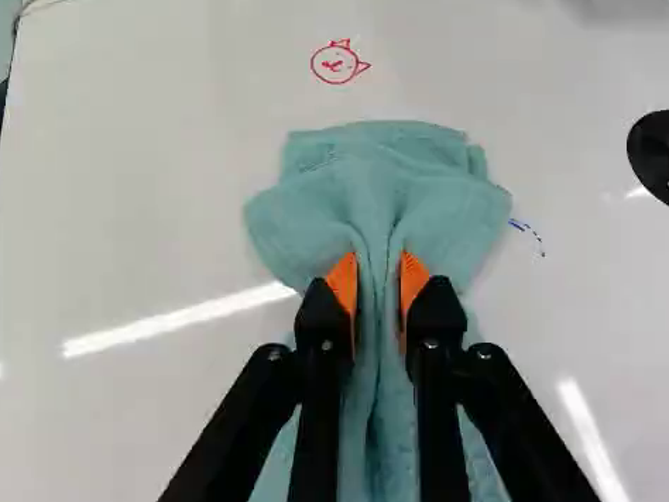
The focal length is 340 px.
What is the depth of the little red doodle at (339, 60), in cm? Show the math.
Actual size ~ 4.0 cm
Endpoints: (316, 77), (353, 51)
Apparent size = sqrt((353 - 316)**2 + (77 - 51)**2) = 45 px
Distance = focal length * actual size / apparent size = 340 * 4.0 / 45 = 30.2 cm
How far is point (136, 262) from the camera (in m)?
0.223
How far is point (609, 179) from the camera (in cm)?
24.3
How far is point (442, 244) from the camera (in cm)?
20.9
